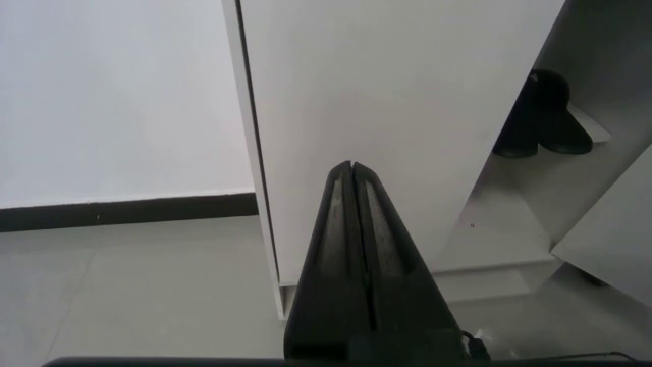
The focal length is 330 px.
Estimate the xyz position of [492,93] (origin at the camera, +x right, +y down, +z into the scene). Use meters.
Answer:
(0.148, -0.083, 0.293)

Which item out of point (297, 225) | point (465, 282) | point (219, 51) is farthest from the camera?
point (465, 282)

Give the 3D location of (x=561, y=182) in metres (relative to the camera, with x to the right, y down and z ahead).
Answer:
(0.395, -0.007, 0.554)

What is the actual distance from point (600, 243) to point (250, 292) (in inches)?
23.12

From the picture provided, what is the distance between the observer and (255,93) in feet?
0.85

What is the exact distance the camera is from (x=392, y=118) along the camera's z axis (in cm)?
29.9

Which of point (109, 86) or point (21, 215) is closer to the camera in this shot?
point (109, 86)

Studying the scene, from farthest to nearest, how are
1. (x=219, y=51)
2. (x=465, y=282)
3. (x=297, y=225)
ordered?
(x=465, y=282) > (x=219, y=51) > (x=297, y=225)

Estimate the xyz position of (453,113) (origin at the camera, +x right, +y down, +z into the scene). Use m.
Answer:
(0.117, -0.067, 0.303)

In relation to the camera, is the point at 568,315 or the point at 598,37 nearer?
the point at 598,37

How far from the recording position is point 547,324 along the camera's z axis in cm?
62.5

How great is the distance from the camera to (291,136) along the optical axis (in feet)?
0.96

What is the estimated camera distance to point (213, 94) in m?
0.56

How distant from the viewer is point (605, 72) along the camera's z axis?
18.33 inches

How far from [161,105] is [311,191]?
36.9 cm

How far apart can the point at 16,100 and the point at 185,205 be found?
1.065 feet

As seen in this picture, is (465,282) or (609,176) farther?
(465,282)

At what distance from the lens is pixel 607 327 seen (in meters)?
0.63

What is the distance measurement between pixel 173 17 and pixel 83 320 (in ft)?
1.81

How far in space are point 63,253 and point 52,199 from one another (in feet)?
0.38

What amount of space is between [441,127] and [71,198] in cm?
73.7

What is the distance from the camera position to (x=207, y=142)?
2.060 feet

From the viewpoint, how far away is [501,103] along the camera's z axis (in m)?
0.30
